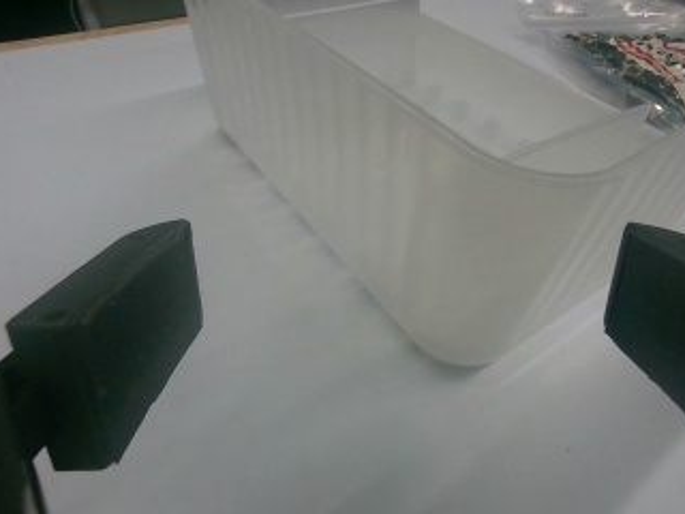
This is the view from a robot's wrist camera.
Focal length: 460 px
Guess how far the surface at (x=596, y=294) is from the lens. Depth: 190 millimeters.
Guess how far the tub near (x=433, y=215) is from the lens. Depth: 121 millimeters.
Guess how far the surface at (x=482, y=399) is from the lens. Depth: 156 millimeters.
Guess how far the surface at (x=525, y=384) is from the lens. Depth: 160 millimeters.
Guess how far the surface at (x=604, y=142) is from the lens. Depth: 183 millimeters.
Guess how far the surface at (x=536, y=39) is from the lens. Depth: 412 millimeters.
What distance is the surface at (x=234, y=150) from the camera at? Depth: 264 millimeters.
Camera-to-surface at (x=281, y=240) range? Close to 212 millimeters.
